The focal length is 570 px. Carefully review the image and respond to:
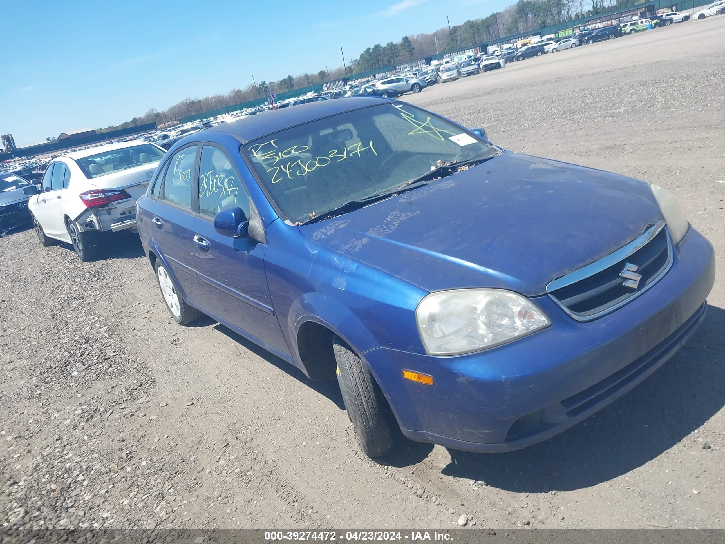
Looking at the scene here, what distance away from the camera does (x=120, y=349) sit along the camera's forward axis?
5637mm

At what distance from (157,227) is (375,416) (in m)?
3.13

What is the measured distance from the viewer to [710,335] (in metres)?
3.54

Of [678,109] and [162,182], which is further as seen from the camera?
[678,109]

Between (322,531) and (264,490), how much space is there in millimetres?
516

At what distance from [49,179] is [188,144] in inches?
289

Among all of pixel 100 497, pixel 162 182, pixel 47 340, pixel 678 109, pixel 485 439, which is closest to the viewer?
pixel 485 439

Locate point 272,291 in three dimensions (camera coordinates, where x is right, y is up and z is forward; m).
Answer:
(-0.54, -0.12, 3.44)

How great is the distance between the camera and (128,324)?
6.35 metres

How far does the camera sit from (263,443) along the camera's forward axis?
3592 millimetres

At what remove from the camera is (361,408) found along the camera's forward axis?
115 inches

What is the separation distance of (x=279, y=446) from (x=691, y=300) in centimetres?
242

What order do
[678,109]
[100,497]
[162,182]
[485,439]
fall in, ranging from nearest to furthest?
[485,439] → [100,497] → [162,182] → [678,109]

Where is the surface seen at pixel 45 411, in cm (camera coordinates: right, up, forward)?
(-256, -113, 465)

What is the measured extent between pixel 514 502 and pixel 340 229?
1.64m

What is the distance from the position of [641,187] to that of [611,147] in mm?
6040

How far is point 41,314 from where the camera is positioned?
7.49 meters

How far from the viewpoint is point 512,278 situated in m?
2.51

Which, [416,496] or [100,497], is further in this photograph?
[100,497]

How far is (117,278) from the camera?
843 cm

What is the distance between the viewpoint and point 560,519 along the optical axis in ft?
8.23

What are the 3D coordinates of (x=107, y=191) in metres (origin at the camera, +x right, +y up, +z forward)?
(-3.93, 1.23, 8.87)

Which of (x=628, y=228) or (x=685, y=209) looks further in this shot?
(x=685, y=209)
